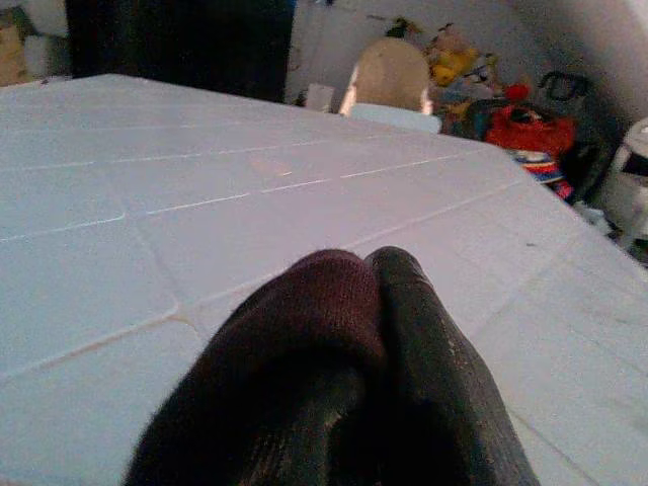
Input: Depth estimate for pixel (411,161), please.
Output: 21.6 inches.
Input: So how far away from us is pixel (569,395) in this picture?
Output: 7.6 inches.
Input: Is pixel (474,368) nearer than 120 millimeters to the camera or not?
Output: Yep.
